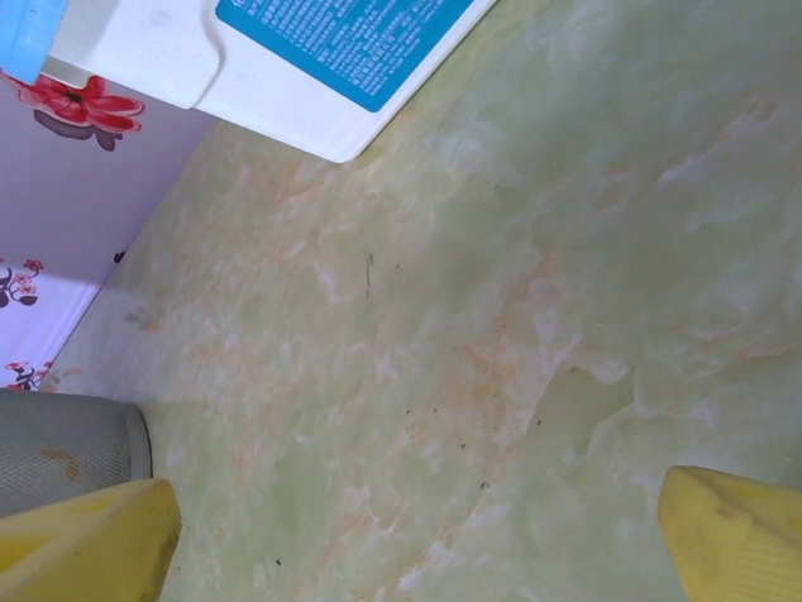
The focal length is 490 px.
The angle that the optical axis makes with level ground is 44 degrees.
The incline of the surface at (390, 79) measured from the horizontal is 85 degrees.
